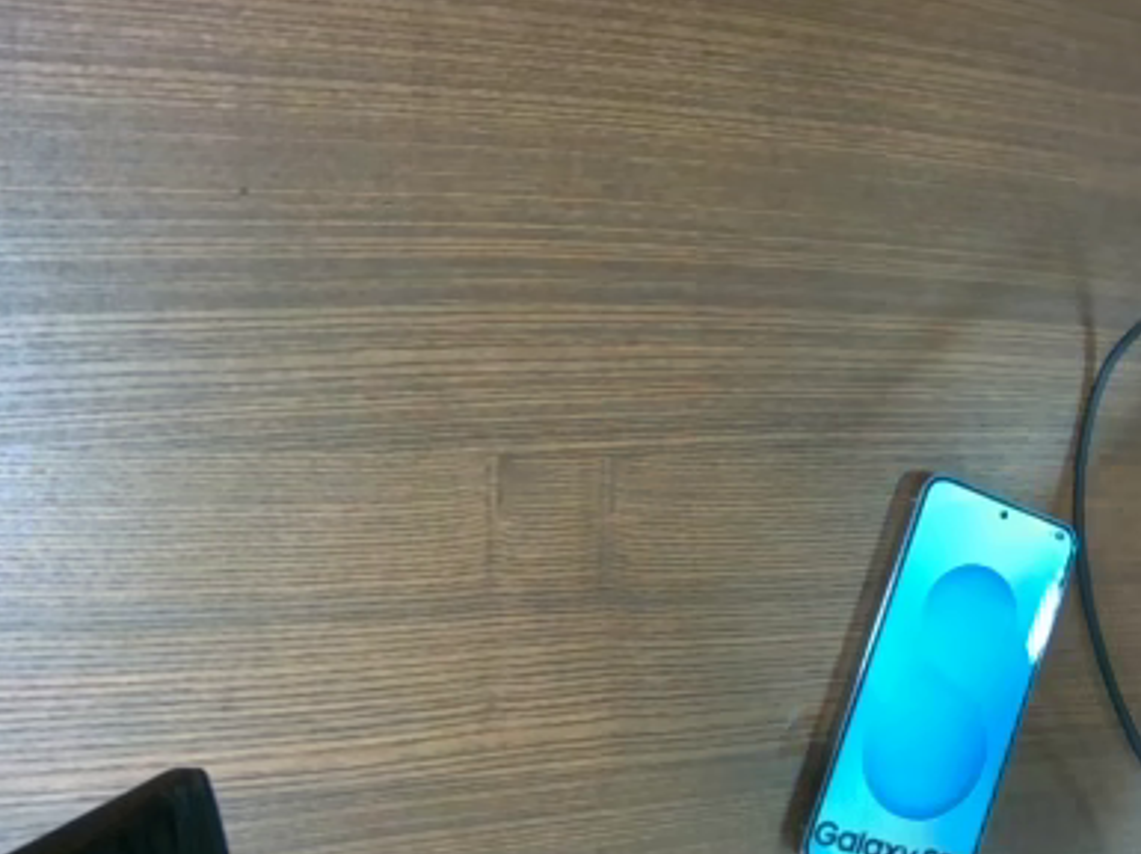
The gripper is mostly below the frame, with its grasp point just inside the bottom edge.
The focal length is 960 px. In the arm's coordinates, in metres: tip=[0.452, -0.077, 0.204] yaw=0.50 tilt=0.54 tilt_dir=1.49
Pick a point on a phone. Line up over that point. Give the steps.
Phone: at (982, 561)
Spot straight below the gripper: (481, 577)
Gap right in the image ≈ 0.178 m
Gap up in the image ≈ 0.002 m
Image right, in the arm's axes = (cos(yaw), sin(yaw)) = (cos(0.50), sin(0.50)) = (0.878, 0.479)
Image up, in the arm's axes = (-sin(yaw), cos(yaw)) = (-0.479, 0.878)
Move = gap right × image right + gap up × image up = 0.178 × (0.878, 0.479) + 0.002 × (-0.479, 0.878) = (0.155, 0.087) m
Goal = tip + move = (0.452, -0.077) + (0.155, 0.087) = (0.607, 0.010) m
Distance to move = √(0.155² + 0.087²) = 0.178 m
Lined up to begin with (within 0.02 m)? 0.178 ≥ 0.02, so no
